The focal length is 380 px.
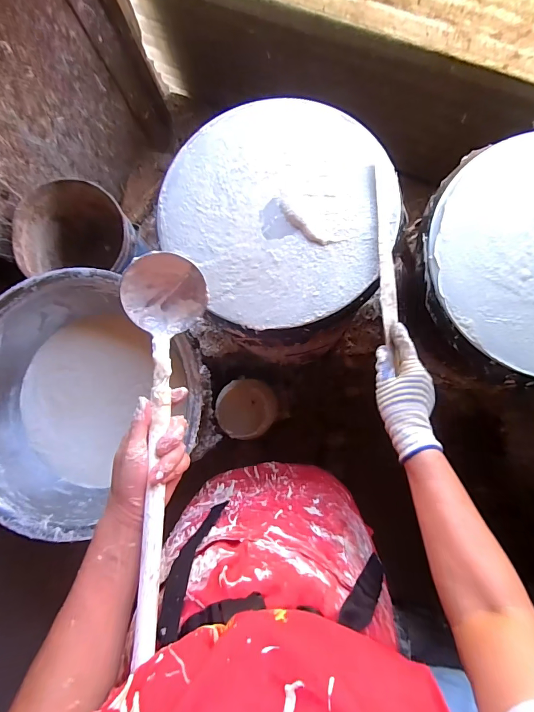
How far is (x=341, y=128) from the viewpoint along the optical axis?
24.37 inches

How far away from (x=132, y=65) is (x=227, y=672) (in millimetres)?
1610

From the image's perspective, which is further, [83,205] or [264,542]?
[83,205]

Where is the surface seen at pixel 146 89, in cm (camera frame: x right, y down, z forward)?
(-43.4, -96.4, 138.0)

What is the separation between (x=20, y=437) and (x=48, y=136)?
85.9 cm

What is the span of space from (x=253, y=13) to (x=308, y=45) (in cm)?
18.0

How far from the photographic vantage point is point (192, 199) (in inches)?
24.57

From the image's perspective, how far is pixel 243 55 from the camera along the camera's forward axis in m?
1.336

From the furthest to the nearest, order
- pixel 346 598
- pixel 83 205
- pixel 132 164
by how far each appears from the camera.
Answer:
pixel 132 164
pixel 83 205
pixel 346 598

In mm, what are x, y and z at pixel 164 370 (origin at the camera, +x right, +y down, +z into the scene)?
(-114, 16, 425)

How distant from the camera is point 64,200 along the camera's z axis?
45.59 inches

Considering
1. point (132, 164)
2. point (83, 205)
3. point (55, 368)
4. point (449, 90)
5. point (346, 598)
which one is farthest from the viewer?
point (132, 164)

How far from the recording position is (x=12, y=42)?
91.4cm

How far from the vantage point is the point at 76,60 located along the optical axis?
42.55 inches

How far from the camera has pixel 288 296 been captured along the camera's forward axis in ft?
1.902

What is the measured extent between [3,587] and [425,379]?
7.108 feet

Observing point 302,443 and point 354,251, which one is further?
point 302,443

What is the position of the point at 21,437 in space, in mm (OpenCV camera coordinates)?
(-595, 197, 926)

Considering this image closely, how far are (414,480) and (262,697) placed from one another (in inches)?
11.64

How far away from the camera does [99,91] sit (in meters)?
1.199

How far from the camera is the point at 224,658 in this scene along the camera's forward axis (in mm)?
252

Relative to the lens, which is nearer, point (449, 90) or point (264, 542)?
point (264, 542)

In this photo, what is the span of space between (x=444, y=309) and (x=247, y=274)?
11.95 inches
